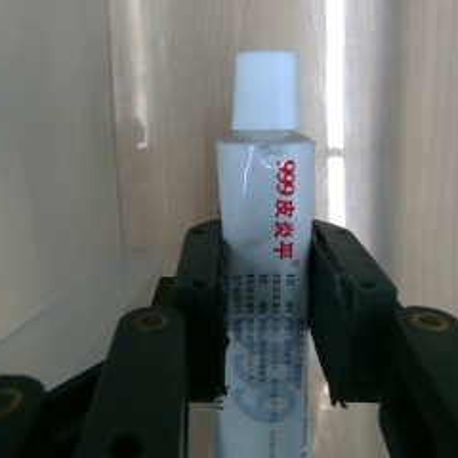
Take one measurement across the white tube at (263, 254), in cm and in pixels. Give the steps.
Real size ≈ 1.8 cm
Edges: (230, 254), (308, 255)
Size in the image = √((308 - 230)² + (255 - 254)²) = 78 px
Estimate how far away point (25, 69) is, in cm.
13.6
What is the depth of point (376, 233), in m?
0.143
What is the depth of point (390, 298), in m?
0.074
